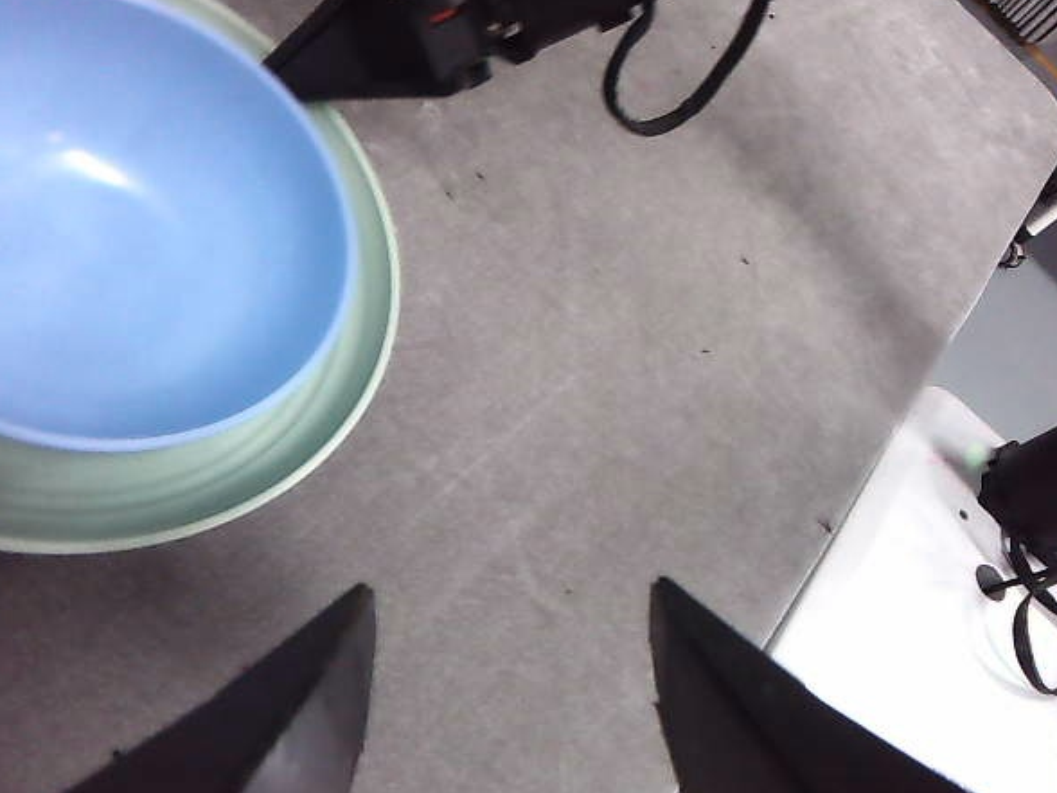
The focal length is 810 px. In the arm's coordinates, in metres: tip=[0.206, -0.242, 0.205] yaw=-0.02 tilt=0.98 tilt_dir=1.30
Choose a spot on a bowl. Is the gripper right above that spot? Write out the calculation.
Bowl: at (108, 229)
Going straight down, the gripper lands at: (326, 789)
Offset right in the picture ≈ -0.101 m
Offset up in the picture ≈ 0.160 m
Picture right, in the arm's axes = (cos(yaw), sin(yaw)) = (cos(-0.02), sin(-0.02)) = (1.000, -0.020)
Picture up, in the arm's axes = (-sin(yaw), cos(yaw)) = (0.020, 1.000)
Move = offset right * picture right + offset up * picture up = -0.101 * (1.000, -0.020) + 0.160 * (0.020, 1.000) = (-0.098, 0.162) m
Target = tip + move = (0.206, -0.242) + (-0.098, 0.162) = (0.108, -0.080) m
Distance to move = sqrt((-0.098)^2 + 0.162^2) = 0.189 m
Lined up (within 0.02 m)? 0.189 >= 0.02, so no
